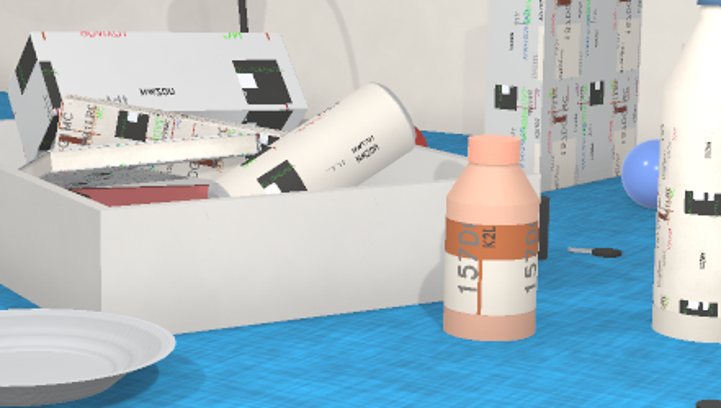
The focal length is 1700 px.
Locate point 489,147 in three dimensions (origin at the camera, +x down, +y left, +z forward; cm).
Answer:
(-3.2, -7.2, 95.6)

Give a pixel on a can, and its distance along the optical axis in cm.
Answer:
(327, 149), 107.4 cm

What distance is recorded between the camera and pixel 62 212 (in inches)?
38.59

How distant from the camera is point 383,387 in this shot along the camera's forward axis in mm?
867

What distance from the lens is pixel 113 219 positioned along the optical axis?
3.069ft

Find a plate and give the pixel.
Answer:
[22, 354]

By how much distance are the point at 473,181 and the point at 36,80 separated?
1.290 feet

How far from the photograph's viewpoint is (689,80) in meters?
0.95

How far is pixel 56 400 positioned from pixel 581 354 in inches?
11.47

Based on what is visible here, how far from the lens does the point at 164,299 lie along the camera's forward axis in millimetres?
959

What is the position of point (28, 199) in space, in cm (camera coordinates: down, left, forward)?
(-0.2, 20.1, 102.9)

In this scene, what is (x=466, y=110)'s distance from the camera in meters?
1.83

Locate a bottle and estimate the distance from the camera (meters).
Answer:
(715,178), 0.952 meters

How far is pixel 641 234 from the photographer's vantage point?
128.7 cm

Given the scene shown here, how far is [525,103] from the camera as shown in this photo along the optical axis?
1.46 meters
